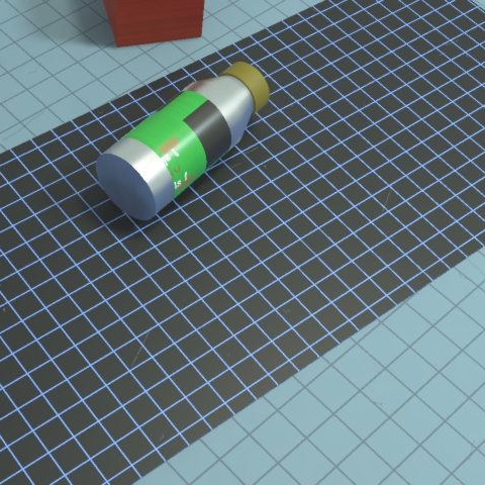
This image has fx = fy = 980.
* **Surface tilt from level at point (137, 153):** 3 deg
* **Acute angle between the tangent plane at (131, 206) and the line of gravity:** 0 deg
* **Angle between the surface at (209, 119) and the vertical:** 58 deg
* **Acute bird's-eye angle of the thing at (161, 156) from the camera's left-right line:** 52 deg
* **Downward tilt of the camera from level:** 52 deg
